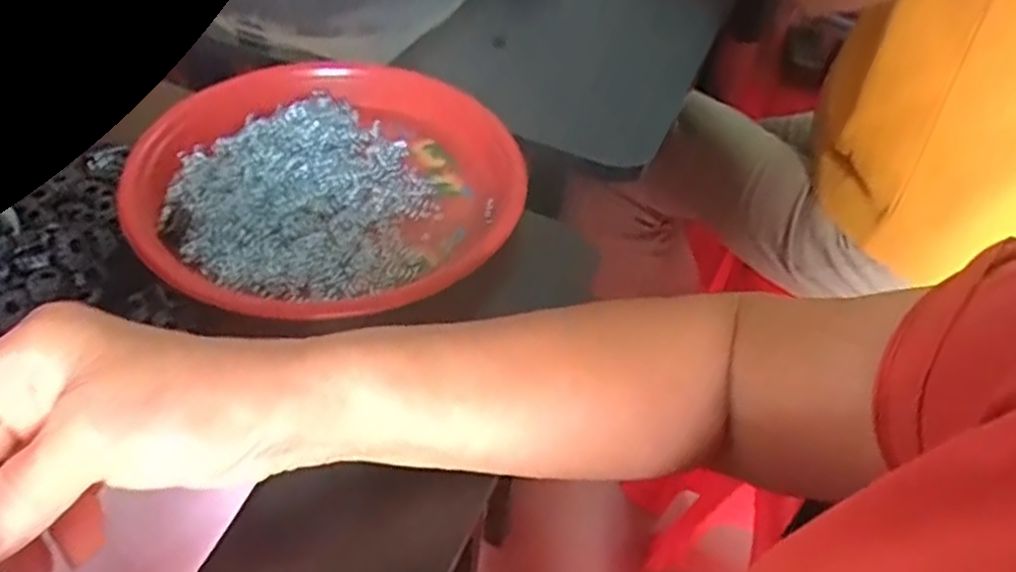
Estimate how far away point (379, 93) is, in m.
0.430
